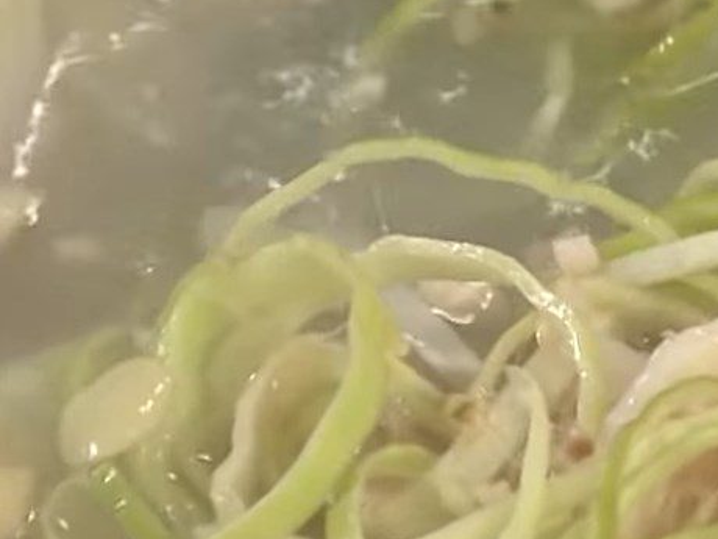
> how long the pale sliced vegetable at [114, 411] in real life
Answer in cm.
2
